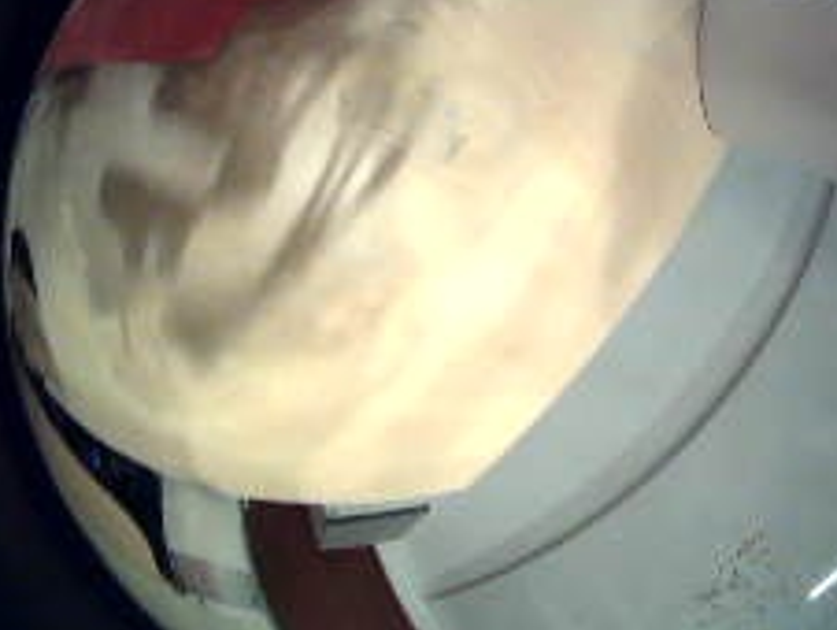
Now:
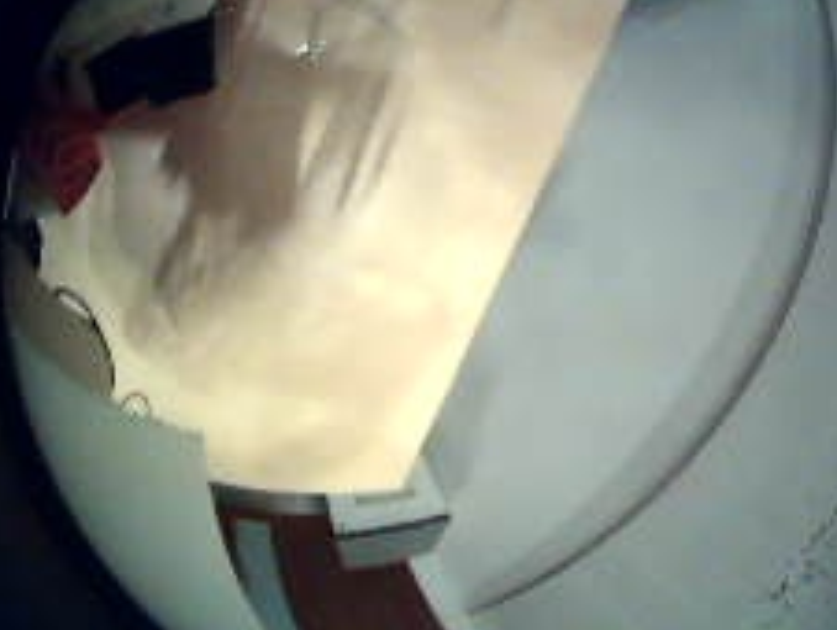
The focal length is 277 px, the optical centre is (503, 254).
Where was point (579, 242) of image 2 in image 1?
hidden
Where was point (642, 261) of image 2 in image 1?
[636, 320]
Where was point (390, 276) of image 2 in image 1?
[538, 370]
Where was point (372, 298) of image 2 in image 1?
[524, 382]
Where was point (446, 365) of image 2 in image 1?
[535, 410]
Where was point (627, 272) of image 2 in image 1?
[622, 326]
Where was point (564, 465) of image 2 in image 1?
[544, 471]
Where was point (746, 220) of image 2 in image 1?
[723, 306]
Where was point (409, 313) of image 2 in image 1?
[535, 386]
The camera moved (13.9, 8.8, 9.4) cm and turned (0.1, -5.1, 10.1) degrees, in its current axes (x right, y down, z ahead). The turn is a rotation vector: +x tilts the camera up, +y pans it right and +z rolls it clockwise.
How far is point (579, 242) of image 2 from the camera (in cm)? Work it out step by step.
Match in image 1: hidden, so can't triangulate
Depth by eye ≈ 65.9 cm
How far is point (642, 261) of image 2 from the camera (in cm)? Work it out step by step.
Match in image 1: (636, 320)
Lens distortion: too large to triangulate
Depth by eye ≈ 53.8 cm
